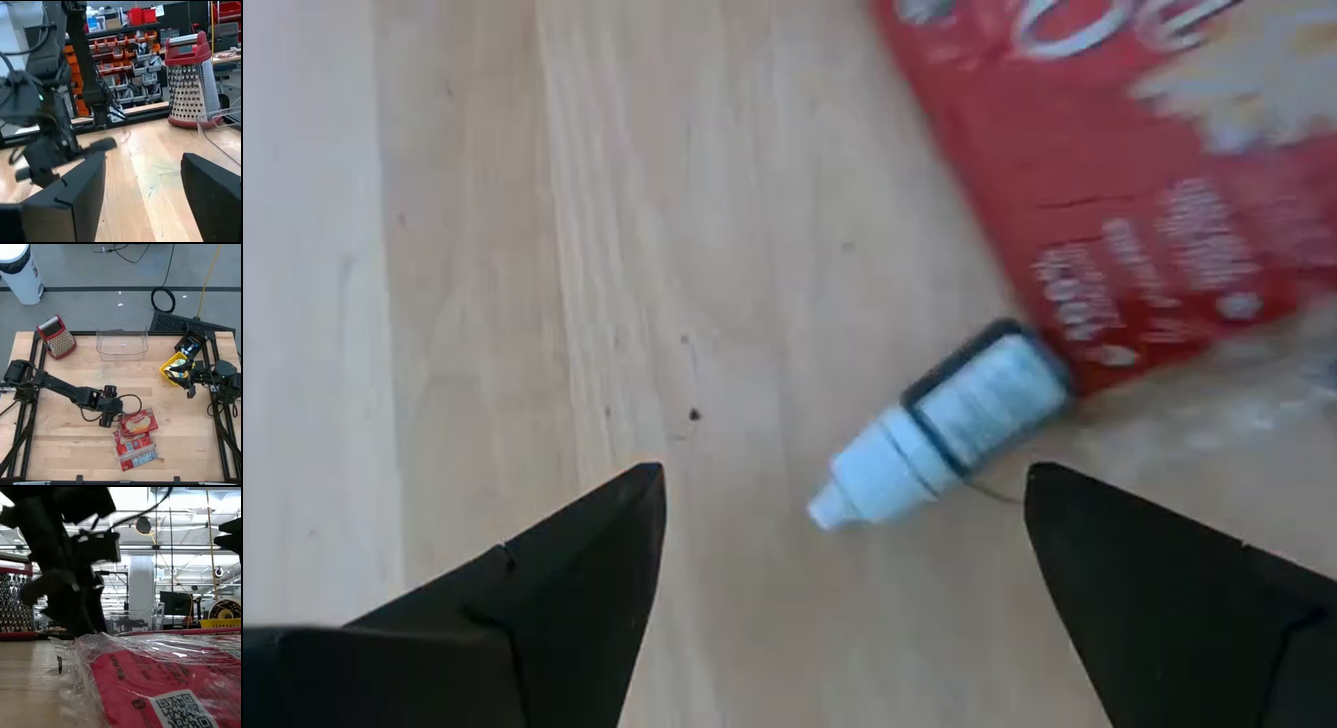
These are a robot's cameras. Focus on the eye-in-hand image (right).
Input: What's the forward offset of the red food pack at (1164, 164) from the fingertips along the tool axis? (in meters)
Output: 0.012
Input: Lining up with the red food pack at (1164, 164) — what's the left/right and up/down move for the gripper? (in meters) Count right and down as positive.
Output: (0.050, -0.051)
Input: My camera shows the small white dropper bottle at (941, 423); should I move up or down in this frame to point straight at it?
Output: up
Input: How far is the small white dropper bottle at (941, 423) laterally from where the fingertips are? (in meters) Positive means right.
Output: 0.016
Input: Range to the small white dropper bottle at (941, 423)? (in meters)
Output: 0.108
